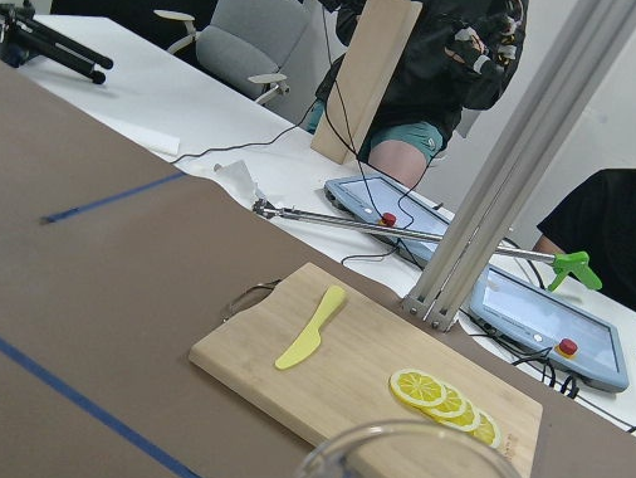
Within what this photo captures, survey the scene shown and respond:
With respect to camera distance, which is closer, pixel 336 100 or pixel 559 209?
pixel 336 100

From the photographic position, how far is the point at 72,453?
0.425 meters

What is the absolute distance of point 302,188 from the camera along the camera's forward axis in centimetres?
122.3

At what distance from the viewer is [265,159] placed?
1280 mm

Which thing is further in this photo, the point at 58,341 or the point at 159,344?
the point at 159,344

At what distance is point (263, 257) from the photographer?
737mm

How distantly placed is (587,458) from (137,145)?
28.49 inches

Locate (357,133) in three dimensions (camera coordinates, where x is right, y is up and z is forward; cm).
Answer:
(9.4, 24.9, 138.7)

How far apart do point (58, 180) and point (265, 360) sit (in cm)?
36.0

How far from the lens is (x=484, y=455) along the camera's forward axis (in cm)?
24.9

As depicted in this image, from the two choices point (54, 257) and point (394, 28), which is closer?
point (54, 257)

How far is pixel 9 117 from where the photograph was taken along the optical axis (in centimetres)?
80.3

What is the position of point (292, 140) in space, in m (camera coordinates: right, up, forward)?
(-0.062, 0.240, 1.433)

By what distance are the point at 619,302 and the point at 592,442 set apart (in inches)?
31.16

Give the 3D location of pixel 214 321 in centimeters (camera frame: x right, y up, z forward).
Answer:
(-10.6, -8.5, 60.0)

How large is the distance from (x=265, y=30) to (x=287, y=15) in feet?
0.389

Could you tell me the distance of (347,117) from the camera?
4.495ft

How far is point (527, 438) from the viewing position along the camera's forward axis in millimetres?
593

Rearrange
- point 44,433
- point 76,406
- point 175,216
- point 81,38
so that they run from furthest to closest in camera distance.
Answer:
1. point 81,38
2. point 175,216
3. point 76,406
4. point 44,433

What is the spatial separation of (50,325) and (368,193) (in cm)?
82.2

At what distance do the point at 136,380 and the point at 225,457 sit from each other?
10.4 centimetres

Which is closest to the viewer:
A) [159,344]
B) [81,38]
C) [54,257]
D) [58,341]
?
[58,341]

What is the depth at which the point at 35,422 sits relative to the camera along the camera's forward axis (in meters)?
0.436
